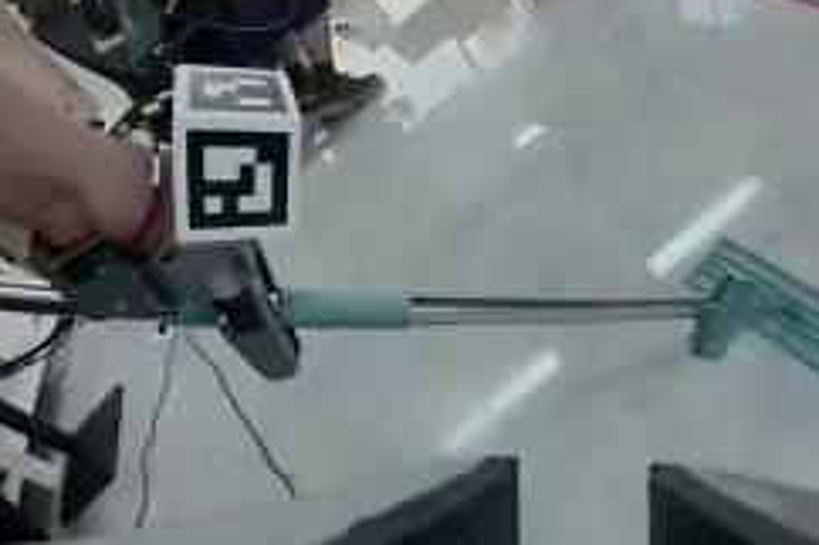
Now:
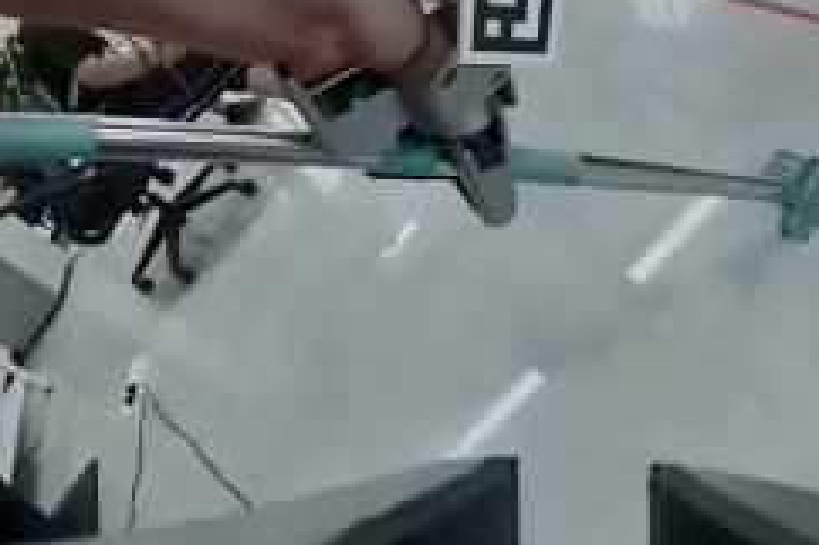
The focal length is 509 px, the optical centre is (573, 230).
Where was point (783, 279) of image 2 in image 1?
[793, 249]
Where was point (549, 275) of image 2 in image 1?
[575, 234]
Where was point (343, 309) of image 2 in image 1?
[378, 257]
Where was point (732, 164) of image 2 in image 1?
[758, 156]
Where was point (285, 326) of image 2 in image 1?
[321, 270]
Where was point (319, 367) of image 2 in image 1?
hidden
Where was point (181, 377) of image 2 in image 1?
hidden
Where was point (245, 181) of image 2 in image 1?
hidden
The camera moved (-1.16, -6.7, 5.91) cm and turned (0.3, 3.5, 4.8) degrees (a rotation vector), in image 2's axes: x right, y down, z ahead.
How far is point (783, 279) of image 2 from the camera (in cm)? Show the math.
Same point in image 1: (793, 249)
Lens distortion: too large to triangulate
Depth by eye: about 73.8 cm
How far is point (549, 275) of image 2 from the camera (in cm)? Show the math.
Same point in image 1: (575, 234)
Lens distortion: small
Without the rotation = (575, 234) rotated by (-0.3, -3.5, -4.8) degrees = (544, 238)
Parallax in y = 238 - 275 = -37 px
Pixels from centre = 238 - 230 = 8 px
Depth = (focal length * move down - pixels from centre * move ahead) / parallax = (509 * (-6.7) - 8 * 5.91) / (-37) = (-3410.3 - 47.28) / (-37) = -3457.58 / (-37) = 93.4 cm
